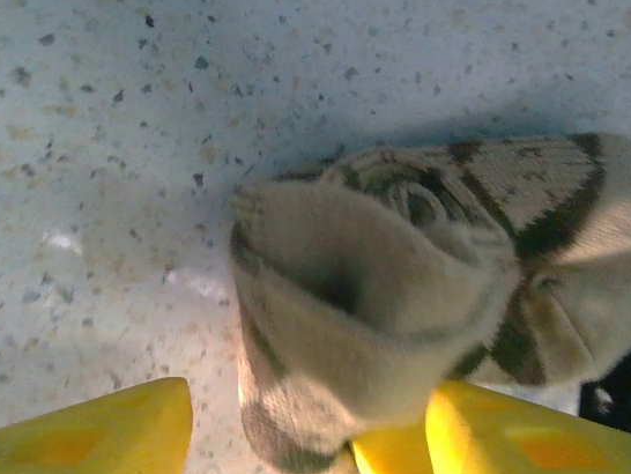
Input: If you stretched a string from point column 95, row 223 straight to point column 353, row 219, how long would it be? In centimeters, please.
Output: About 6.1 cm.
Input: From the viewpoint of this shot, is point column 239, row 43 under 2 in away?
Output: no
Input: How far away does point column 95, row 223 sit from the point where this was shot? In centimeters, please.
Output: Looks like 10.4 cm.
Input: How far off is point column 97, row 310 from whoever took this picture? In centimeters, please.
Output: 11.3 cm or so.
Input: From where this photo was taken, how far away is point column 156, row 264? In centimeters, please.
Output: Somewhere near 11.3 cm.
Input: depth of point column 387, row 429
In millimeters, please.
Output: I'd estimate 118 mm.
